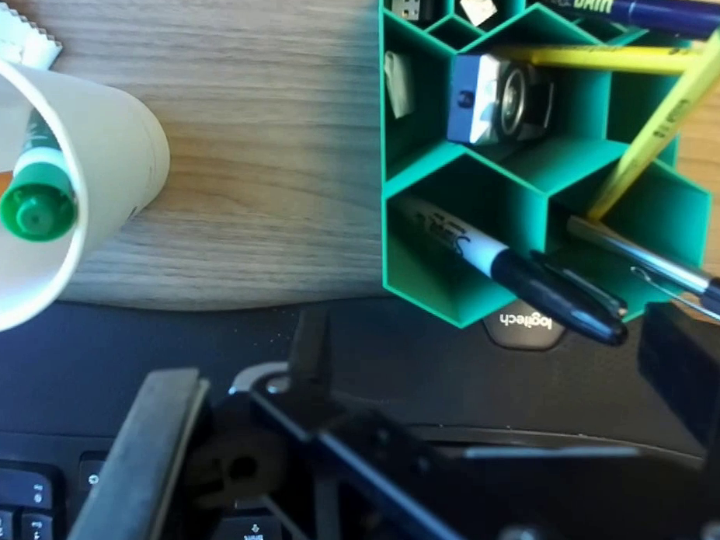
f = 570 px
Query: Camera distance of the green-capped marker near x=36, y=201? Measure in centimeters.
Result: The camera is 15.9 cm from the green-capped marker near x=36, y=201.
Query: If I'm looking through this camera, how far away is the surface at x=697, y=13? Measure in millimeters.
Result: 159 mm.
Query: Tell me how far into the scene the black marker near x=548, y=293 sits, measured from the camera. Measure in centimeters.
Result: 16.8 cm from the camera.
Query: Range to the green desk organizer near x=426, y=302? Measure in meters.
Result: Estimated at 0.194 m.
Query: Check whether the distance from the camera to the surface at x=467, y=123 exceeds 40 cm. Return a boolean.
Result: false
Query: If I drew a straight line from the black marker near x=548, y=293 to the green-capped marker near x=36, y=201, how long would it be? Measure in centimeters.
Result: 14.6 cm or so.
